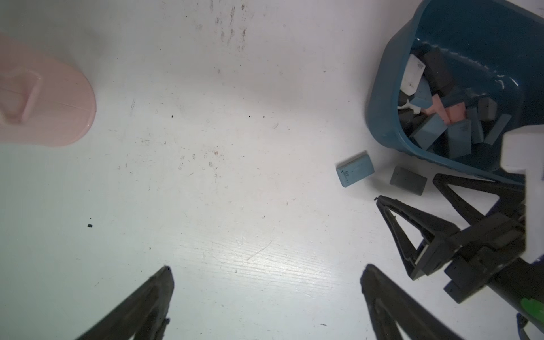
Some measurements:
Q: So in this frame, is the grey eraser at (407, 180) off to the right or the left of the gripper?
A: right
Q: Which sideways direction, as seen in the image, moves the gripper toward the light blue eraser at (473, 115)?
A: right
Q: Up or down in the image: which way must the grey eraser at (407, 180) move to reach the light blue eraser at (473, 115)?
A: up
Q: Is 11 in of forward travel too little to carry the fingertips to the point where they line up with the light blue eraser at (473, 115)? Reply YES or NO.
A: NO
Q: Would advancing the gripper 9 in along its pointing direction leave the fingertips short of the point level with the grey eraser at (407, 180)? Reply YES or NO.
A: NO
